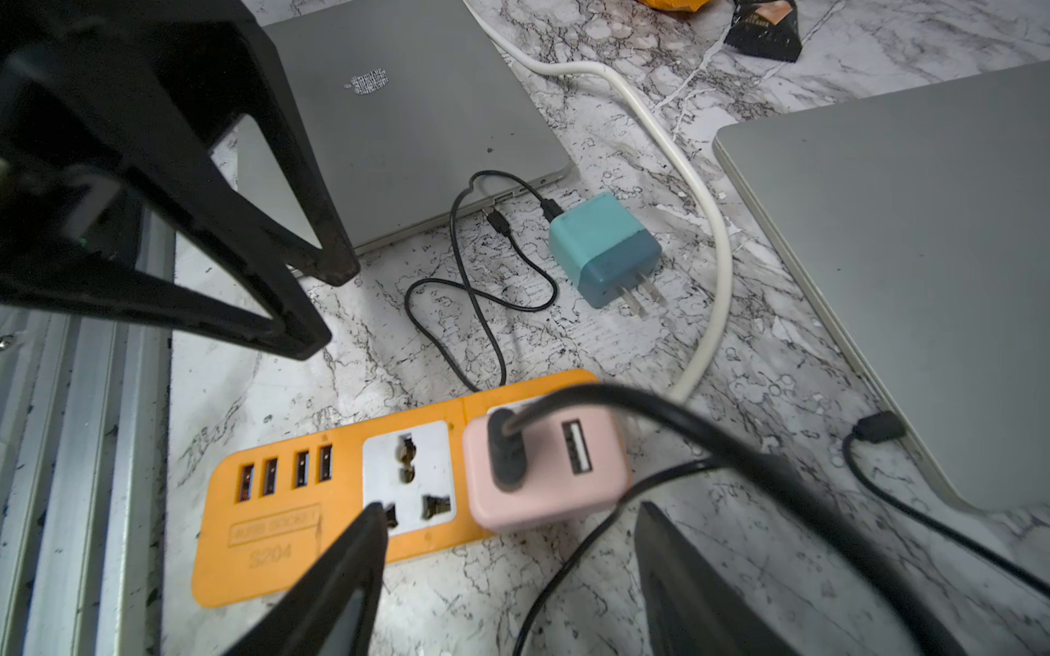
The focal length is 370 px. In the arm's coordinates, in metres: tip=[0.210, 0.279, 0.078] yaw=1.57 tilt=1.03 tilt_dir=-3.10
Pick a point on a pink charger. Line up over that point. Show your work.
Pink charger: at (546, 472)
Where the gripper would land: (515, 528)
Offset right in the image: about 0.009 m
Offset up in the image: about 0.011 m
Image right, in the arm's axes = (cos(yaw), sin(yaw)) = (cos(1.57), sin(1.57)) = (0.001, 1.000)
Image up, in the arm's axes = (-sin(yaw), cos(yaw)) = (-1.000, 0.001)
Move = offset right * image right + offset up * image up = 0.009 * (0.001, 1.000) + 0.011 * (-1.000, 0.001) = (-0.011, 0.009) m
Target = tip + move = (0.210, 0.279) + (-0.011, 0.009) = (0.199, 0.288) m
Length of the move = sqrt((-0.011)^2 + 0.009^2) = 0.014 m
Lined up before moving (within 0.02 m)? 0.014 < 0.02, so yes
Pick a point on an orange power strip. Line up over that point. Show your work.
Orange power strip: at (340, 454)
Where the gripper would land: (515, 528)
Offset right in the image: about -0.071 m
Offset up in the image: about 0.026 m
Image right, in the arm's axes = (cos(yaw), sin(yaw)) = (cos(1.57), sin(1.57)) = (0.001, 1.000)
Image up, in the arm's axes = (-sin(yaw), cos(yaw)) = (-1.000, 0.001)
Move = offset right * image right + offset up * image up = -0.071 * (0.001, 1.000) + 0.026 * (-1.000, 0.001) = (-0.026, -0.071) m
Target = tip + move = (0.210, 0.279) + (-0.026, -0.071) = (0.184, 0.208) m
Length of the move = sqrt((-0.026)^2 + (-0.071)^2) = 0.076 m
Lined up before moving (within 0.02 m)? 0.076 >= 0.02, so no
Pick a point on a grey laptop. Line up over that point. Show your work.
Grey laptop: at (910, 238)
Where the gripper would land: (515, 528)
Offset right in the image: about 0.203 m
Offset up in the image: about 0.128 m
Image right, in the arm's axes = (cos(yaw), sin(yaw)) = (cos(1.57), sin(1.57)) = (0.001, 1.000)
Image up, in the arm's axes = (-sin(yaw), cos(yaw)) = (-1.000, 0.001)
Move = offset right * image right + offset up * image up = 0.203 * (0.001, 1.000) + 0.128 * (-1.000, 0.001) = (-0.128, 0.203) m
Target = tip + move = (0.210, 0.279) + (-0.128, 0.203) = (0.082, 0.482) m
Length of the move = sqrt((-0.128)^2 + 0.203^2) = 0.240 m
Lined up before moving (within 0.02 m)? 0.240 >= 0.02, so no
